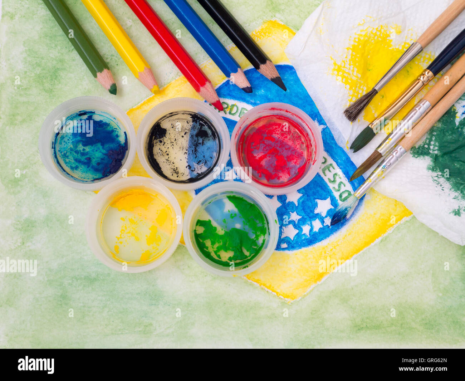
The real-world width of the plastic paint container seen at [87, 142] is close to 0.037 m.
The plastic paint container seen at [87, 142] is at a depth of 0.159 m.
